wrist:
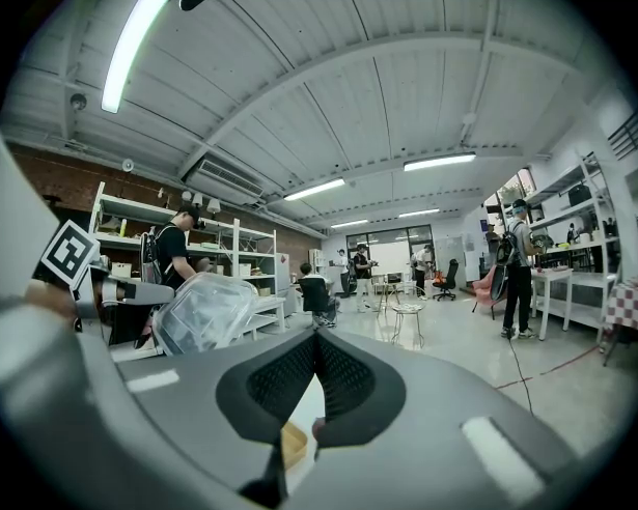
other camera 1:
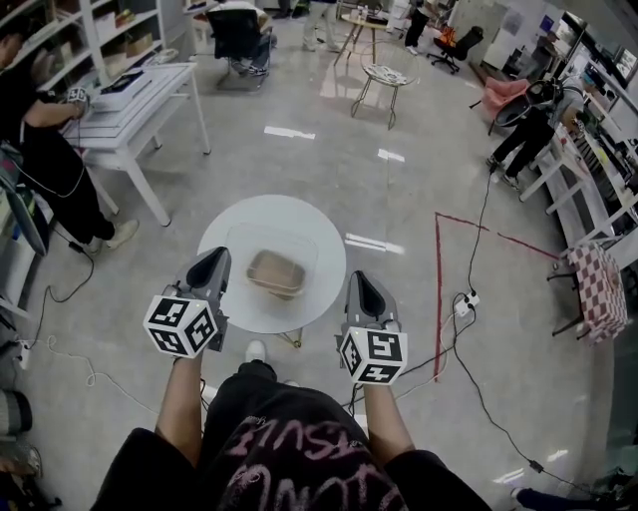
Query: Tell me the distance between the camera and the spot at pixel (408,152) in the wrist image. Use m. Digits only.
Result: 2.03
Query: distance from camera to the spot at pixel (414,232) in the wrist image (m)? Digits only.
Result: 4.27
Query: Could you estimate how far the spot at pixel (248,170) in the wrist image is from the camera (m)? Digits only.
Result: 2.17
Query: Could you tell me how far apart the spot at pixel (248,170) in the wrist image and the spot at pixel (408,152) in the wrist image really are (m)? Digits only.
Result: 2.58
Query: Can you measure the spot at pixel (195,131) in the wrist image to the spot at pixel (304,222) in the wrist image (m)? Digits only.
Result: 3.67
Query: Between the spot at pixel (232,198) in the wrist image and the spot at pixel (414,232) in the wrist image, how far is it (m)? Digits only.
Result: 4.81
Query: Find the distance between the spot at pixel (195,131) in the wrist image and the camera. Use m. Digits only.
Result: 1.33
